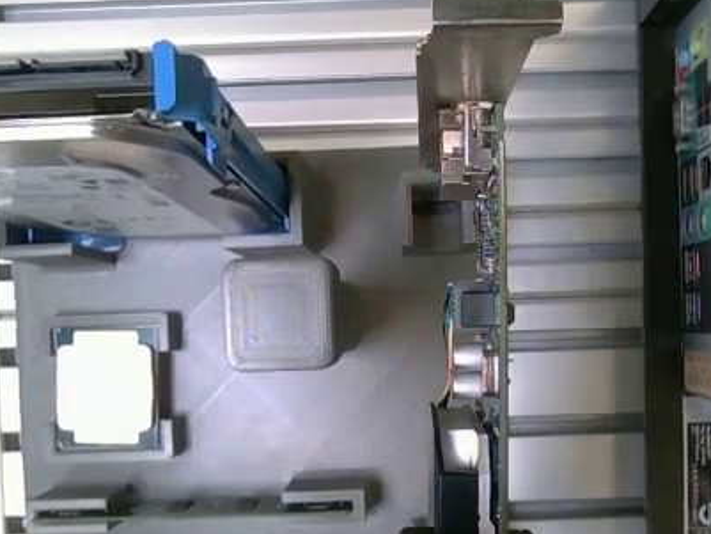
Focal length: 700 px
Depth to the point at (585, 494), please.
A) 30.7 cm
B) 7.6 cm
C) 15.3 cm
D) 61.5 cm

A) 30.7 cm

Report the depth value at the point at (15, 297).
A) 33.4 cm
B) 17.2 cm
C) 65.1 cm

A) 33.4 cm

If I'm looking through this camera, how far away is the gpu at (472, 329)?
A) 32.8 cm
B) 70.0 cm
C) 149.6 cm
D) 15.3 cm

D) 15.3 cm

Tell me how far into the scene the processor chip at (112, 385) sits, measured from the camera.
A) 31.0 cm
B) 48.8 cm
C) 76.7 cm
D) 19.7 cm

A) 31.0 cm

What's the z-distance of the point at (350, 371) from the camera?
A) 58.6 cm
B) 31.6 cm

B) 31.6 cm

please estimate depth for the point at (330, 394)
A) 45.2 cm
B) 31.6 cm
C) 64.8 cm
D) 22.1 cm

B) 31.6 cm

